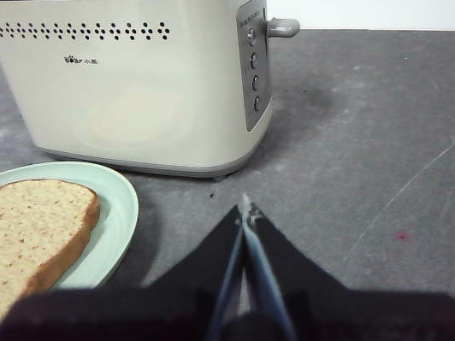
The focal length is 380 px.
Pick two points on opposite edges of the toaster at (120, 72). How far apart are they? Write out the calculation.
True span ≈ 24.3 cm
Endpoints: (7, 82), (269, 59)
Span in pixels = √((269 - 7)² + (82 - 59)²) = 263 px
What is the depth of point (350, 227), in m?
0.297
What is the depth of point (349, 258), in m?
0.273
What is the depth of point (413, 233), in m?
0.288
